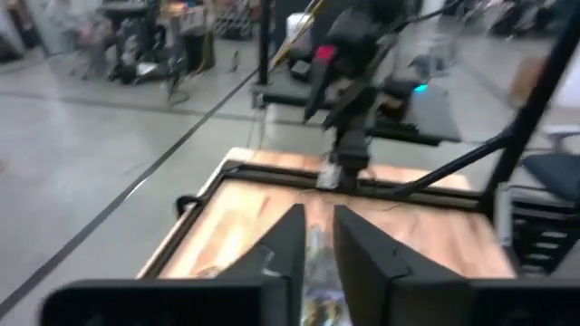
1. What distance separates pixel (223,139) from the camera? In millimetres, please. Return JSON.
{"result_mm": 2780}
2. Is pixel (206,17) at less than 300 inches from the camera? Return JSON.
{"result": true}
